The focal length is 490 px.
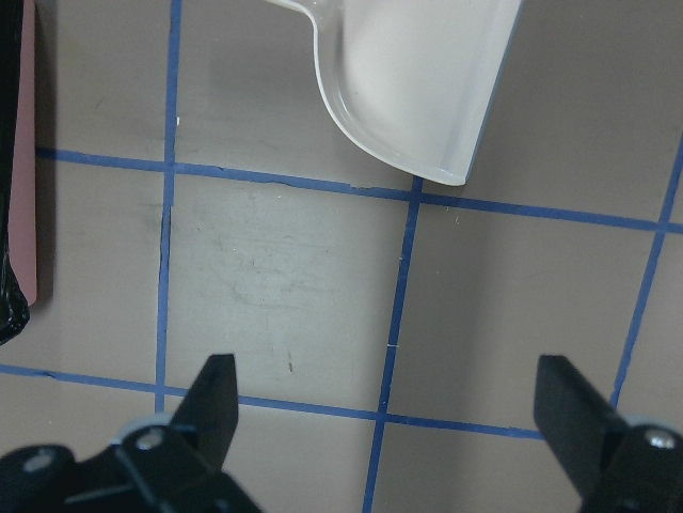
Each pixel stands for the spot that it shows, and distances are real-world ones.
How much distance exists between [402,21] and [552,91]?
154 millimetres

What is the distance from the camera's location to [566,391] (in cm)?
12.4

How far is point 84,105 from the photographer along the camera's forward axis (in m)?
0.460

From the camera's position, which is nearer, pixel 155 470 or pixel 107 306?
pixel 155 470

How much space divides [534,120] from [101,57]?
40.6 centimetres

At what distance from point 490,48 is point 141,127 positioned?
1.081 ft

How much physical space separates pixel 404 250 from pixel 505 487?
0.276m

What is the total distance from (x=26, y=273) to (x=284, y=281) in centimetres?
25.2

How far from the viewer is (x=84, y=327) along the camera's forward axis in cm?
49.3

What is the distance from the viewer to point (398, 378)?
1.647ft

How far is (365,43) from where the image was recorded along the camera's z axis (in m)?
0.447

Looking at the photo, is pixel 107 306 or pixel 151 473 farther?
pixel 107 306

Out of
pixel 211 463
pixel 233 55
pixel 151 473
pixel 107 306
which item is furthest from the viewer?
pixel 107 306

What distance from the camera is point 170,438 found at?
9.7cm

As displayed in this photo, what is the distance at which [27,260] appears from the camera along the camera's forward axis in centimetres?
47.9

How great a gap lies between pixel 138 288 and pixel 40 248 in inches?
4.01

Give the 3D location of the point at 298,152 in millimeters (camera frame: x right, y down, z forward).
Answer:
(-46, -97, 469)

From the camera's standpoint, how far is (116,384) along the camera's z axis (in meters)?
0.503

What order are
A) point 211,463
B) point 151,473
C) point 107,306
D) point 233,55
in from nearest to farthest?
point 151,473 → point 211,463 → point 233,55 → point 107,306

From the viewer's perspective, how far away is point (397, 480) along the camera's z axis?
519 mm

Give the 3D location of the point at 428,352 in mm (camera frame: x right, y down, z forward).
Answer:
(83, 98, 498)

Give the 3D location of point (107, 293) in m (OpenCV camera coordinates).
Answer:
(-0.237, 0.038, 0.488)

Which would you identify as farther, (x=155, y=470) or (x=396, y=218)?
(x=396, y=218)
